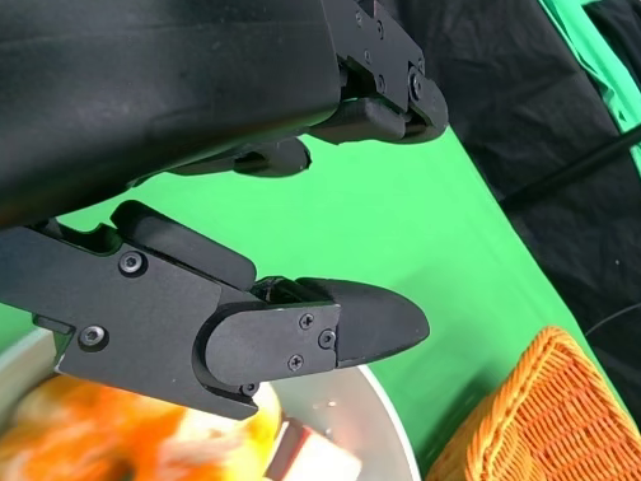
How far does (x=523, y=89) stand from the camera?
0.759 meters

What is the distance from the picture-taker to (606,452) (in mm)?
388

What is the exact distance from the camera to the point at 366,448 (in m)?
0.248

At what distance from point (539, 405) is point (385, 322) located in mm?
330

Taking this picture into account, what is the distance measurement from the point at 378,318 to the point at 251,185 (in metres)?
0.257

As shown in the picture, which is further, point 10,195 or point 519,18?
point 519,18

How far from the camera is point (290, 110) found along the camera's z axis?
92 millimetres

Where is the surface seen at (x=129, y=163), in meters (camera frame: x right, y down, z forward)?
(-0.028, -0.011, 0.074)

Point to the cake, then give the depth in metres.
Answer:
(319, 461), 0.235 metres

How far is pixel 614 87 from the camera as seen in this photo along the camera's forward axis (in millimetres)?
740

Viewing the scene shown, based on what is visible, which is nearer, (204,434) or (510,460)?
(204,434)

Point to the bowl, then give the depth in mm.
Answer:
(401, 475), 238 mm

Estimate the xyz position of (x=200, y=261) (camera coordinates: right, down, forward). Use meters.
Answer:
(-0.027, 0.005, 0.114)

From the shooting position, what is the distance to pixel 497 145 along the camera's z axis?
2.687ft

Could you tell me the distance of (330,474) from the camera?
0.772 feet

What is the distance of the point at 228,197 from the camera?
0.360 metres

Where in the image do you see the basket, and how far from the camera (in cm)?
(547,449), 40.6 cm

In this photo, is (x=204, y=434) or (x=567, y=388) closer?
(x=204, y=434)

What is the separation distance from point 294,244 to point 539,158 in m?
0.571
